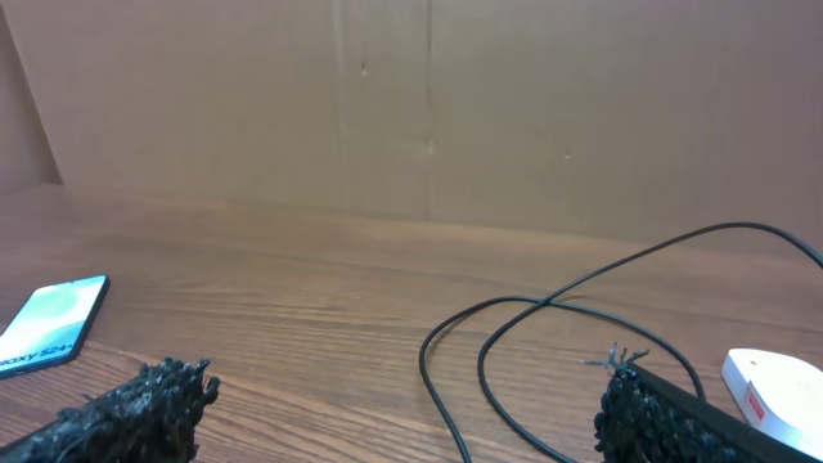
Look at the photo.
Would the gripper still be short of the white adapter near (773, 381) after advancing 30 cm in the direction it points? Answer in JSON. Answer: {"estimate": false}
Could you tell me how far to the left or right the white adapter near (773, 381) is from the fingers, in centimetres? Answer in JSON. Use signs: + is right. Answer: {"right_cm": 26.8}
